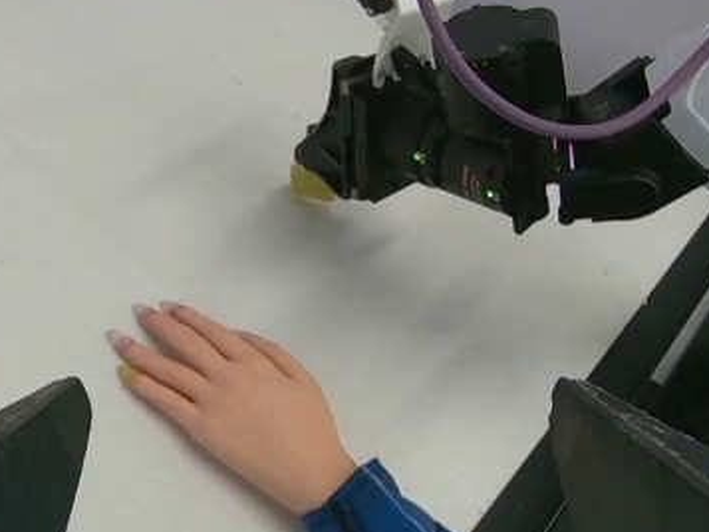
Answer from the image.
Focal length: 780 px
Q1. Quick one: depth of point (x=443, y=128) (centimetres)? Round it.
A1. 49 cm

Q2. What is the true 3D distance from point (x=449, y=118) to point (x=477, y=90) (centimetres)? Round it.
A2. 4 cm

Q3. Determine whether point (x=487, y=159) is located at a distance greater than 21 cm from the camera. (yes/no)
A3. Yes

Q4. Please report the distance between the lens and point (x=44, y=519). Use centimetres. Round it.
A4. 12 cm

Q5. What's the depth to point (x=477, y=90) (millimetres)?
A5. 421 mm

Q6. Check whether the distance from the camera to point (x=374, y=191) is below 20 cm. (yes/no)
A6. No

